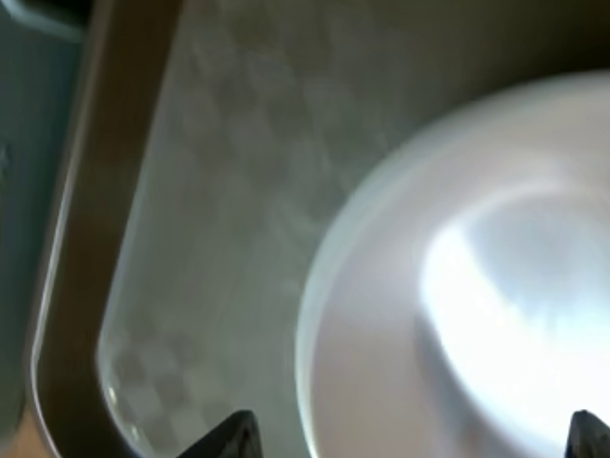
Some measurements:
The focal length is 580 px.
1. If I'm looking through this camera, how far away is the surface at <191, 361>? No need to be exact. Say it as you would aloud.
nineteen centimetres
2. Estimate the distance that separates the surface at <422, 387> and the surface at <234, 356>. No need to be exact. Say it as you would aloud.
six centimetres
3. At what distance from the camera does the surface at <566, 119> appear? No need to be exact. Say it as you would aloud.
twelve centimetres
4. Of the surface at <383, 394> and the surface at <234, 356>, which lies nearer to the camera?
the surface at <383, 394>
